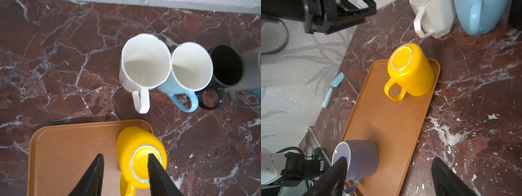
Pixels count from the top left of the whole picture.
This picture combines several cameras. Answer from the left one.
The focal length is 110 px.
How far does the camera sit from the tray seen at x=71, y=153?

Approx. 23.9cm.

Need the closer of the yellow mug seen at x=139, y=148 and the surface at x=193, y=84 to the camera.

The yellow mug seen at x=139, y=148.

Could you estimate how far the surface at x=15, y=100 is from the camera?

Approx. 23.3cm.

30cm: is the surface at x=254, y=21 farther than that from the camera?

Yep.

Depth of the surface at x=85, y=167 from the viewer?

Approx. 24.2cm.

